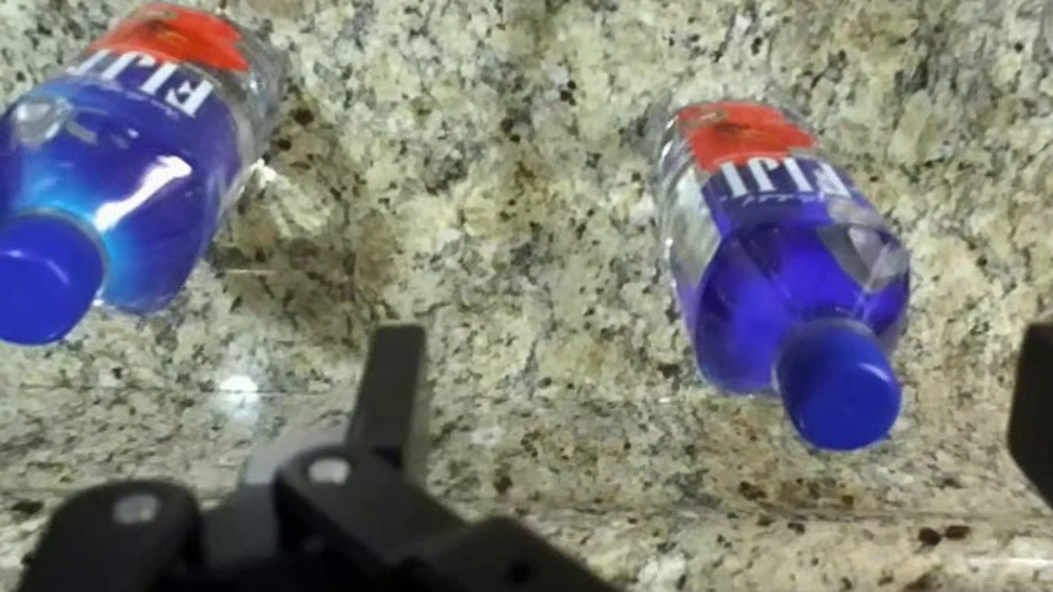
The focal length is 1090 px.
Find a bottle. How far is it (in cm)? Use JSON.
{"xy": [785, 256], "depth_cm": 31.3}
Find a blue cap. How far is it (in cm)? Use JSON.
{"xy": [34, 267], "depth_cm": 26.4}
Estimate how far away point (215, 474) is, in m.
0.439
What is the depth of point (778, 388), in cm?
30.5
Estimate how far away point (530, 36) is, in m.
0.422
